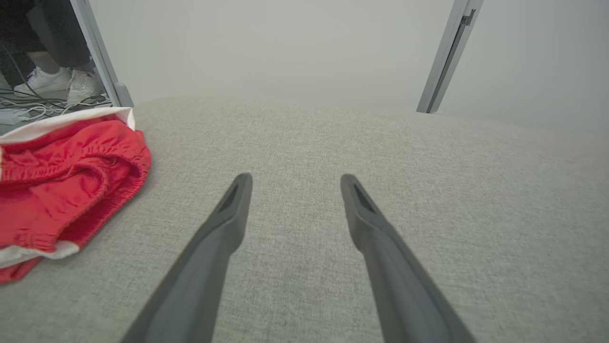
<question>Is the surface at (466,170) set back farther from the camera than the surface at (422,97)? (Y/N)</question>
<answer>N</answer>
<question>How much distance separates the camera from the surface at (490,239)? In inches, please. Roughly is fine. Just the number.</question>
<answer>7</answer>
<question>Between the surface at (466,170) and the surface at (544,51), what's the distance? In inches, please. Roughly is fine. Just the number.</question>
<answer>23</answer>
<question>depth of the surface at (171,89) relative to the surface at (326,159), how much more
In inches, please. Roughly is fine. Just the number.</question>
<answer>19</answer>
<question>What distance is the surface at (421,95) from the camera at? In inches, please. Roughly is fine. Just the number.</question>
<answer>25</answer>
